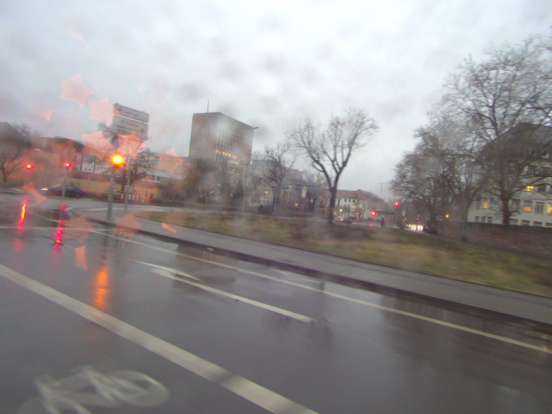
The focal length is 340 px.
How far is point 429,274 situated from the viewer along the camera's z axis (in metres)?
10.3

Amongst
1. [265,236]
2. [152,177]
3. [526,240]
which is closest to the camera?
[265,236]

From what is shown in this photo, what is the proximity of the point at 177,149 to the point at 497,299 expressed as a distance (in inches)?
598

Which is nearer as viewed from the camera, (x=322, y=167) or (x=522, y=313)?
(x=522, y=313)

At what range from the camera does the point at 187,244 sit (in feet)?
39.5

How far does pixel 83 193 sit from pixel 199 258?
9486 mm

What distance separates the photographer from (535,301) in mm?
8035

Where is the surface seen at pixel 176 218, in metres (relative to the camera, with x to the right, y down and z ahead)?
(-5.53, 0.63, 19.31)

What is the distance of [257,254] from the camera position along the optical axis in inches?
427

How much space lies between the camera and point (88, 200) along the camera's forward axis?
53.3 ft

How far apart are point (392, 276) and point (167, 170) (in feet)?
41.3

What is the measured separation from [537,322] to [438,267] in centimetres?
496

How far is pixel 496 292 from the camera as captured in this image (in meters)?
8.77

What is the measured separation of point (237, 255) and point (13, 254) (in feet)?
18.1

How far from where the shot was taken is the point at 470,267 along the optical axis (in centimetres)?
1149

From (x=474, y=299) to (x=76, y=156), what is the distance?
1659cm

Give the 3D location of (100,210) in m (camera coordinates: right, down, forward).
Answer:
(-8.23, 0.18, 16.49)

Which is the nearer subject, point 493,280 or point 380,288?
point 380,288

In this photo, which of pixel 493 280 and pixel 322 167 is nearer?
pixel 493 280

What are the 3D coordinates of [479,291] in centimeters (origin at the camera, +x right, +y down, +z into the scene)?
(530, 211, 857)

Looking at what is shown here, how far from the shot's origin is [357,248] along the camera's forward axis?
13463mm

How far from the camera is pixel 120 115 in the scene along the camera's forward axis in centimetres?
1647

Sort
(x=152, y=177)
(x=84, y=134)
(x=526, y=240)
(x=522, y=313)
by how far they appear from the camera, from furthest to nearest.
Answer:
(x=526, y=240)
(x=152, y=177)
(x=84, y=134)
(x=522, y=313)
